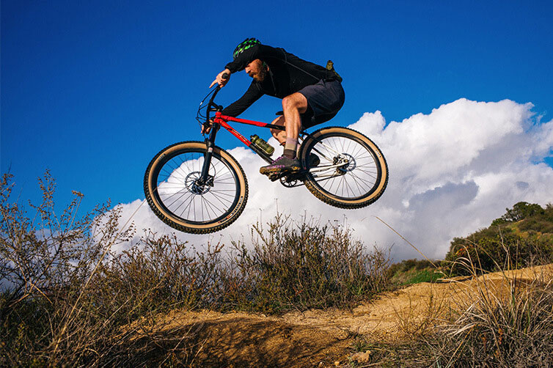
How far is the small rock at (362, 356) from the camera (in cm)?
358.4
